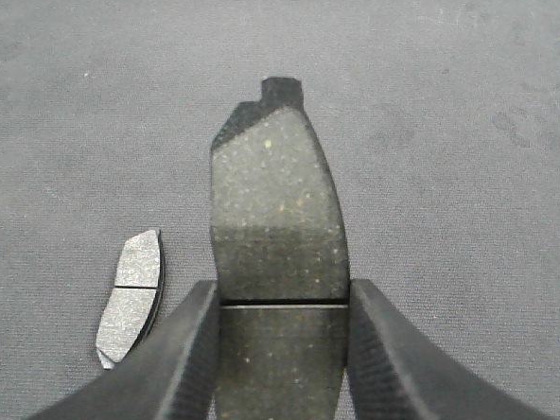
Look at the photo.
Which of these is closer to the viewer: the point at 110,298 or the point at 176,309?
The point at 176,309.

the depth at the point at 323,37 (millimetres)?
520 mm.

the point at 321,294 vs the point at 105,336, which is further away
The point at 105,336.

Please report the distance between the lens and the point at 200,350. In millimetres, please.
94 mm.

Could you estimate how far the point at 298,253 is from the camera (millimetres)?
117 mm.

